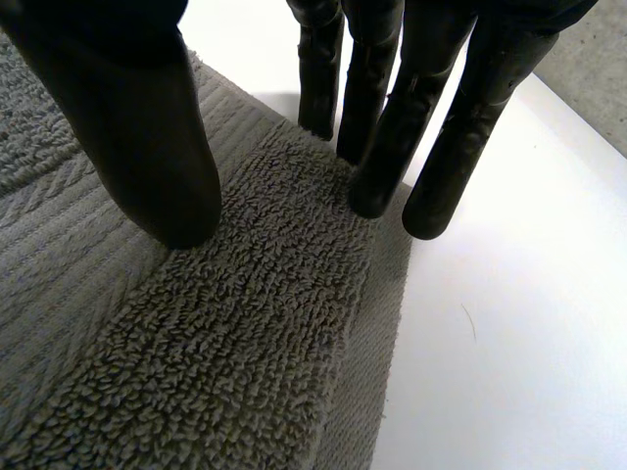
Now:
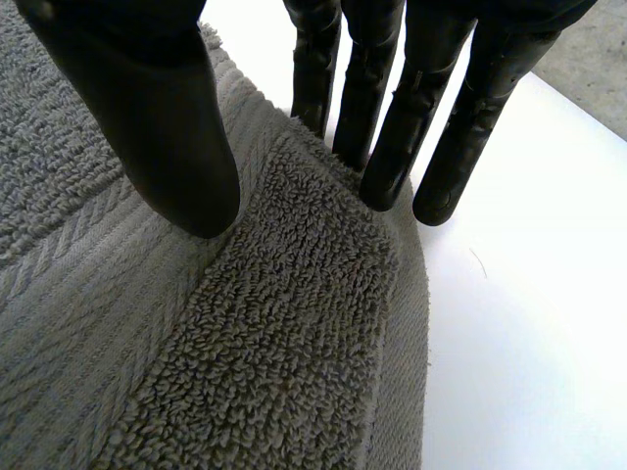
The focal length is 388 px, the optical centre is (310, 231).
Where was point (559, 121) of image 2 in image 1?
[585, 156]
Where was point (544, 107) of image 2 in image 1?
[570, 139]
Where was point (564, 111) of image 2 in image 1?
[591, 145]
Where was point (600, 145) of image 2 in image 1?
[625, 186]
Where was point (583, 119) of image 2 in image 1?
[610, 156]
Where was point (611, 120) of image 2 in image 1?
out of view
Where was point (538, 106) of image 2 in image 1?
[563, 137]
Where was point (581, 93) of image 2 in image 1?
[612, 128]
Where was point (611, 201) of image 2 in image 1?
out of view
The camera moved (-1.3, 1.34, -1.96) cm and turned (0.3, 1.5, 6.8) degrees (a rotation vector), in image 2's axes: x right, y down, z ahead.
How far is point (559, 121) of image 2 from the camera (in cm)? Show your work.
In image 1: (585, 156)
Lens distortion: small
Without the rotation = (585, 156) rotated by (-0.3, -1.5, -6.8) degrees = (559, 129)
Disparity in y = 129 - 121 = 8 px, too small to triangulate
Depth by eye ~ 41.9 cm
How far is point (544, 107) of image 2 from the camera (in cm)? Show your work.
In image 1: (570, 139)
Lens distortion: small
Without the rotation = (570, 139) rotated by (-0.3, -1.5, -6.8) degrees = (543, 114)
Disparity in y = 114 - 107 = 7 px, too small to triangulate
Depth by eye ~ 43.1 cm
